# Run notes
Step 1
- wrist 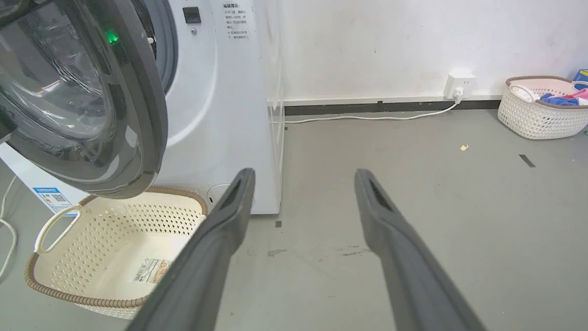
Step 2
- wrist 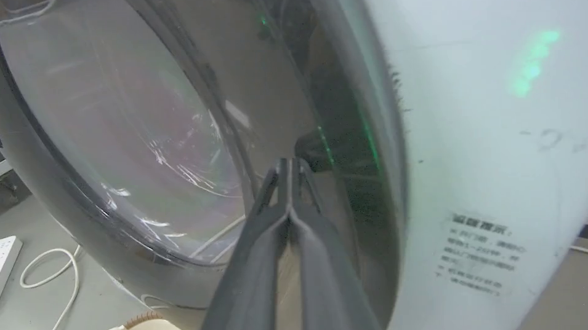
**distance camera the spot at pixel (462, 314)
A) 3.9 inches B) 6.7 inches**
B)

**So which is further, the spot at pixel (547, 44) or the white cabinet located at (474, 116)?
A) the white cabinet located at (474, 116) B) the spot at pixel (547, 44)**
A)

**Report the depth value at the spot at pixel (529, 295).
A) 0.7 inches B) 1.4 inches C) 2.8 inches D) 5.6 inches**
D)

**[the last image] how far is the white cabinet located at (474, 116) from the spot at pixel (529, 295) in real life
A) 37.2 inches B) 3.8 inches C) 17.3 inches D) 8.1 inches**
B)

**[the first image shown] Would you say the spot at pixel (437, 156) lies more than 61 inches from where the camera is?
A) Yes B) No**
B)

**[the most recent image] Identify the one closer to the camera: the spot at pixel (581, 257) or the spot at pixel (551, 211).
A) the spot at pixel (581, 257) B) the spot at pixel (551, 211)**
B)

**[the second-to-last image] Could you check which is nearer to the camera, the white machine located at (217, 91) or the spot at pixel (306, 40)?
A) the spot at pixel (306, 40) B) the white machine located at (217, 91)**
B)

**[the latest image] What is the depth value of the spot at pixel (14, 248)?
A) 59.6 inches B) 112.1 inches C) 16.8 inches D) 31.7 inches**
D)

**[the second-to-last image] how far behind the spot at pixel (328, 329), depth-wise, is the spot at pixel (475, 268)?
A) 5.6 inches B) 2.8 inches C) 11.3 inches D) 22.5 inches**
B)

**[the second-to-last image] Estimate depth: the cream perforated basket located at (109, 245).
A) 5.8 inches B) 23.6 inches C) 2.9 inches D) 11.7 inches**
B)

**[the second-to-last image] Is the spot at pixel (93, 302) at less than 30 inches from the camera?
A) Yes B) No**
A)

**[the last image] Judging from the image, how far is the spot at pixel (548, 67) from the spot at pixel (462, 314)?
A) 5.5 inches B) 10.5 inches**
A)

